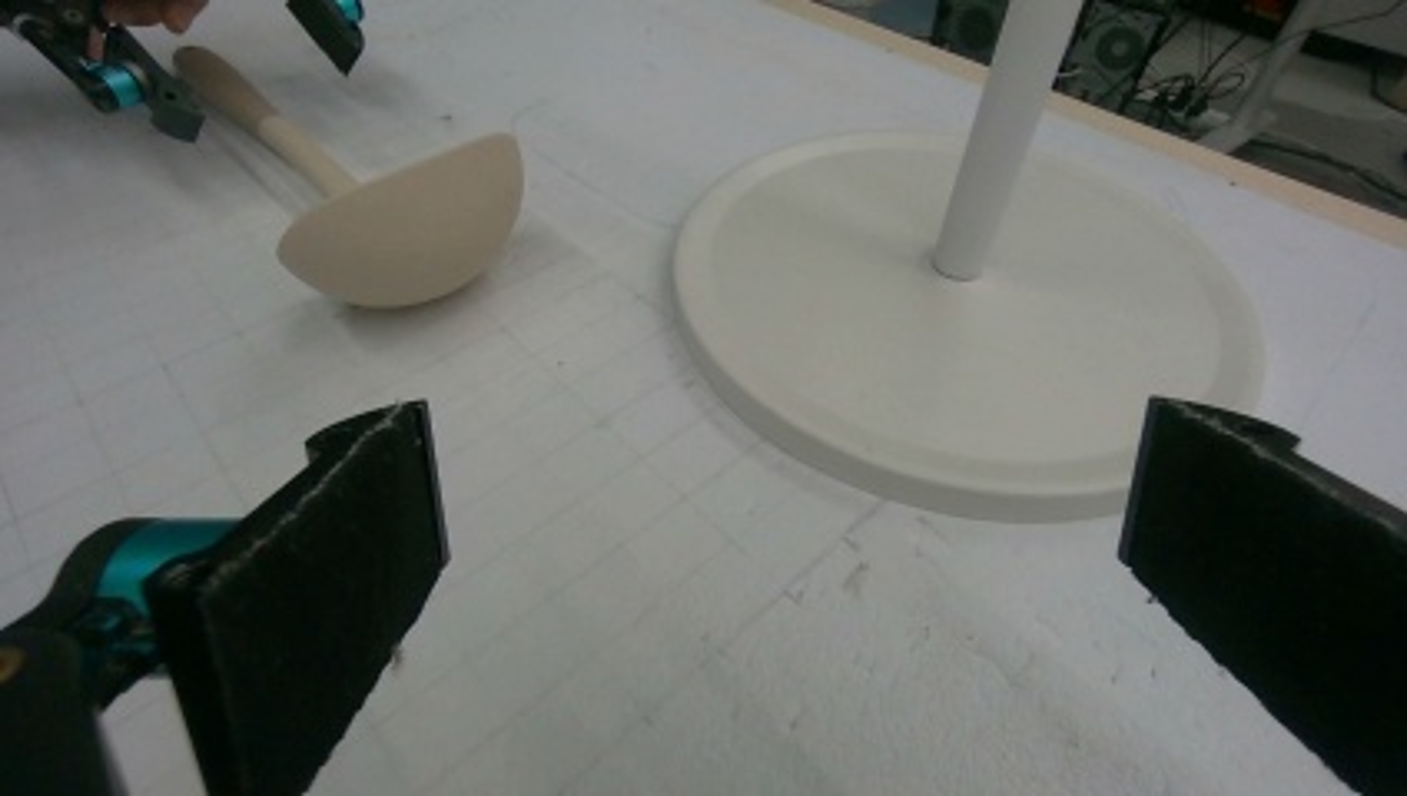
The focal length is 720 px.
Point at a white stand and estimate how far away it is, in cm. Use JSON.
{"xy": [944, 389], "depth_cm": 22.5}
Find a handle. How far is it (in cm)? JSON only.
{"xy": [217, 81], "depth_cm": 35.7}
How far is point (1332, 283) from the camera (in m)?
0.282
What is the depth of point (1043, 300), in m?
0.256
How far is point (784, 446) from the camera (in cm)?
21.8
